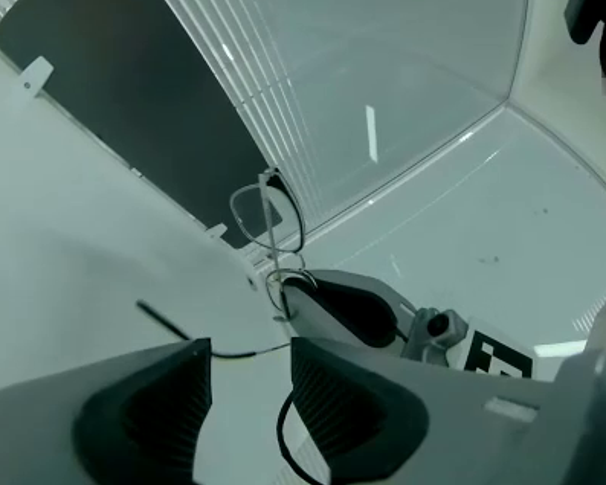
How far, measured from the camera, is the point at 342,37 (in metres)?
0.43

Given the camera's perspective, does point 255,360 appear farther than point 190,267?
Yes

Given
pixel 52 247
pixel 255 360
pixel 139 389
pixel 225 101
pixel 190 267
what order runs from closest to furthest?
pixel 139 389
pixel 52 247
pixel 225 101
pixel 190 267
pixel 255 360

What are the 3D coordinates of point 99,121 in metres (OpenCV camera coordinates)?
(-0.337, -0.211, 0.267)

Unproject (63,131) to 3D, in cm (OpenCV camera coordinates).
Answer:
(-36.4, -17.5, 21.6)

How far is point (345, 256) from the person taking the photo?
3.140 ft

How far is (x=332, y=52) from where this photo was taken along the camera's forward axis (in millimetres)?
449

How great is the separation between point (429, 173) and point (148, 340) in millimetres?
1176

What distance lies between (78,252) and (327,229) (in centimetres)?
90.2

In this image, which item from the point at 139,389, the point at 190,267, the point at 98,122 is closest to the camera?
the point at 139,389

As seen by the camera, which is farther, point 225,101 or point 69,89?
point 225,101

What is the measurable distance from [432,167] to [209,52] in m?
1.03

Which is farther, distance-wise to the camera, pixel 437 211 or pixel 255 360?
pixel 437 211

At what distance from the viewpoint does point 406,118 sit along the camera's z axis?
2.474 ft

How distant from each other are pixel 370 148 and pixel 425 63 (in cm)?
33.6

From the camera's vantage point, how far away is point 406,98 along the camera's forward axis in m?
0.68

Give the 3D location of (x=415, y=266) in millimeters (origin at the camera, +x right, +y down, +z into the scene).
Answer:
(434, 91, 876)

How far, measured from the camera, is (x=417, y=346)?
0.16m

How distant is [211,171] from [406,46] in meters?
0.64

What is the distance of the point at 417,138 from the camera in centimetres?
87.9

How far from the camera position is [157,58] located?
0.25m

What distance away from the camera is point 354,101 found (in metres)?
0.59

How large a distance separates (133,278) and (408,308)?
333 mm
